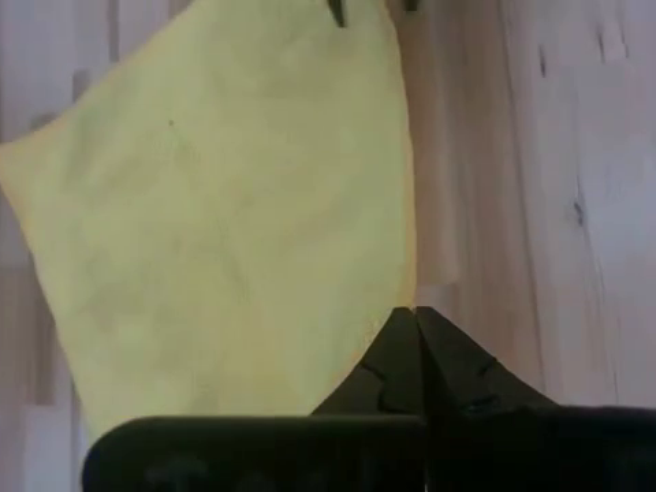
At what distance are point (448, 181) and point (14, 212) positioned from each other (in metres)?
0.321

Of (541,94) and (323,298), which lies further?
(323,298)

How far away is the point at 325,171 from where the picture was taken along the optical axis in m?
0.250

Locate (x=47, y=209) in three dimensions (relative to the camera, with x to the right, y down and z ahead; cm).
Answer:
(-20.1, -2.6, 33.5)

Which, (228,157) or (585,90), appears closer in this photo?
(585,90)

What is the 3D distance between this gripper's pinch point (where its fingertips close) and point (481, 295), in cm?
12.0

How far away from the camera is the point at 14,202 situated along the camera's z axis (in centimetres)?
34.8

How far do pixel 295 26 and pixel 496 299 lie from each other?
194 millimetres

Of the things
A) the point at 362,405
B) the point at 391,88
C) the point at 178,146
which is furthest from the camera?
the point at 178,146

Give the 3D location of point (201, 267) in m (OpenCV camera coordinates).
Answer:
(-0.077, 0.013, 0.278)

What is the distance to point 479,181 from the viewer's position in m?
0.219

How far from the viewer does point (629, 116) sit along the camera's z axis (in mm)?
194

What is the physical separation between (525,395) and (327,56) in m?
0.235

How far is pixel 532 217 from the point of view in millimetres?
207

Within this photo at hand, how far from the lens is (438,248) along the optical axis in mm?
224

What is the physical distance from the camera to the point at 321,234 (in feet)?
0.814

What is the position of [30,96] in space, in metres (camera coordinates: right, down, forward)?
(-0.225, -0.114, 0.354)

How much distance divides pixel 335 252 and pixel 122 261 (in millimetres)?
152

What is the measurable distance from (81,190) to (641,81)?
1.130ft

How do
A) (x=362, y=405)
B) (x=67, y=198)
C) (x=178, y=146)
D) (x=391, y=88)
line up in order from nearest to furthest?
(x=362, y=405)
(x=391, y=88)
(x=178, y=146)
(x=67, y=198)

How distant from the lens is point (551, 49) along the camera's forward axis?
210mm

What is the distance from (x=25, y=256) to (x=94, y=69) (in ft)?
0.477

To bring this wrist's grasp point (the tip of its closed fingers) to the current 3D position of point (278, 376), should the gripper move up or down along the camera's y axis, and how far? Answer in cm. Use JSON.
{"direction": "down", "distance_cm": 5.4}

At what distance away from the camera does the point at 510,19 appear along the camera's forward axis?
0.219 m

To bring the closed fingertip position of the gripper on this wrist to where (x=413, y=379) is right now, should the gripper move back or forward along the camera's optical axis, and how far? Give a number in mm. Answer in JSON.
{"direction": "back", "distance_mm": 34}

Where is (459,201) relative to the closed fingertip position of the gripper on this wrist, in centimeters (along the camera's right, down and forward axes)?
(4.8, -4.2, 11.4)

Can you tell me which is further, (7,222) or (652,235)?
(7,222)
